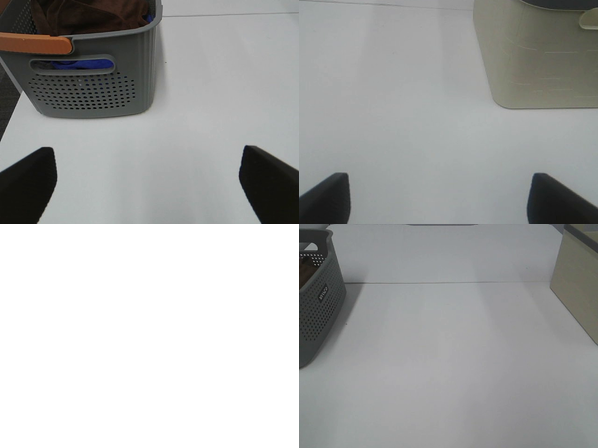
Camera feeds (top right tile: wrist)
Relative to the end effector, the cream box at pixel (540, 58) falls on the right.
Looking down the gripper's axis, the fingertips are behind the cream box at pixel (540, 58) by 29.7 cm.
